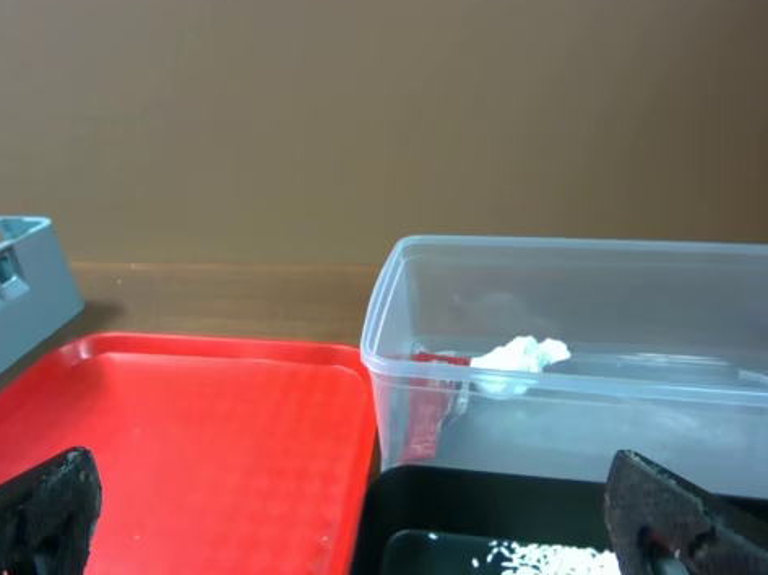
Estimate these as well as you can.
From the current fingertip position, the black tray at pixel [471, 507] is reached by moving 6.5cm to the right, 16.2cm down and 14.0cm forward.
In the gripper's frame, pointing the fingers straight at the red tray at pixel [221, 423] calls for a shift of 9.8cm to the left and 18.6cm down.
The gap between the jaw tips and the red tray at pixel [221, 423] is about 31.8cm.
